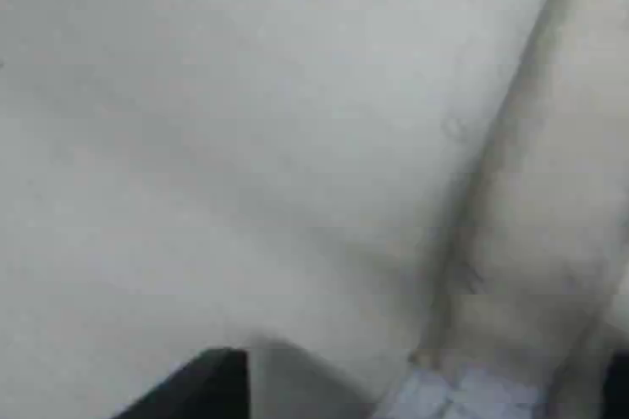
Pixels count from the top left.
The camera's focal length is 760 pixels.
Relative to the gripper, the handle @ (574, 168) is on the right.
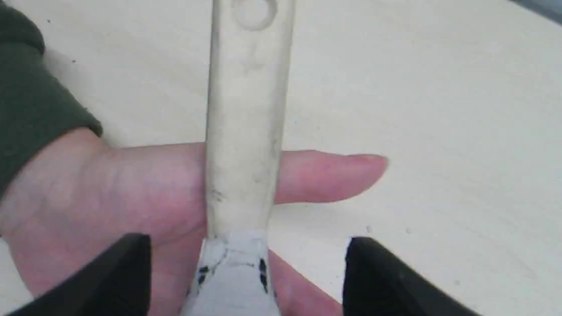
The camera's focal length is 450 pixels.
Relative to the gripper, the palm @ (121, 190) is on the left.
